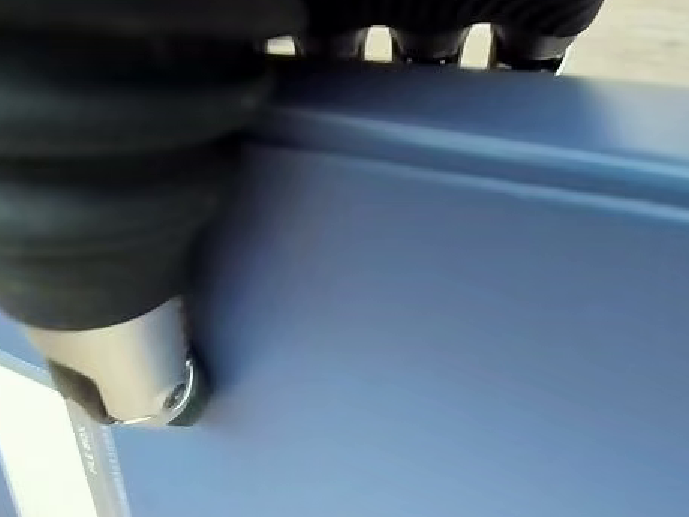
what is distance of the point at (x=59, y=499) to the camera
0.139 metres

Nearer to camera: the point at (x=143, y=375), or the point at (x=165, y=68)?
the point at (x=165, y=68)

What's the distance to the point at (x=462, y=414) from the camera position?
0.080 metres

Depth-wise, which is further back, the point at (x=566, y=230) or the point at (x=180, y=405)?
the point at (x=180, y=405)

How far back from the lens is the point at (x=125, y=340)?
0.073 metres

Based on this photo, what's the distance between the point at (x=180, y=405) and the point at (x=125, y=340)?
0.026 metres

